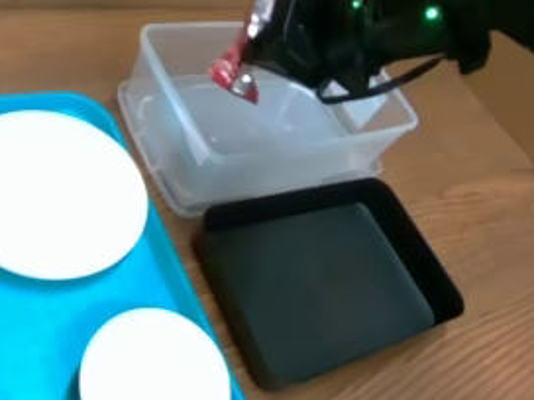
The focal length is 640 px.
Q1. How wide must the gripper open to fit around the black tray at pixel (x=324, y=273)? Roughly is fine. Tell me briefly.
A1. About 18 cm across.

Q2. Which is closer: the black tray at pixel (x=324, y=273), the small white cup at pixel (x=154, y=373)? Tell me briefly.
A2. The small white cup.

